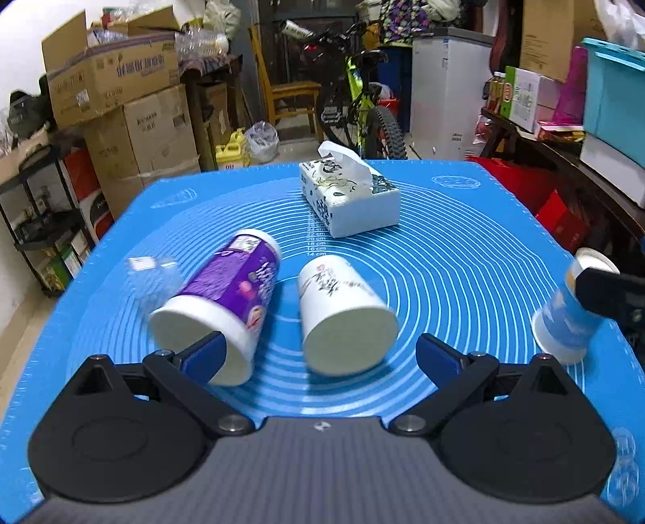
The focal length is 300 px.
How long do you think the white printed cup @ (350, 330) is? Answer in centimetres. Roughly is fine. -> About 9 cm, I think.
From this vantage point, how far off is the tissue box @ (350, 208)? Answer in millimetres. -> Looks like 329 mm.
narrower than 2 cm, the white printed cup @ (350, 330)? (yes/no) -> No
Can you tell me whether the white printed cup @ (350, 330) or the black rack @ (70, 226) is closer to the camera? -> the white printed cup
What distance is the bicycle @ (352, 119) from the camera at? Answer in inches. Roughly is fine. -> Maybe 42 in.
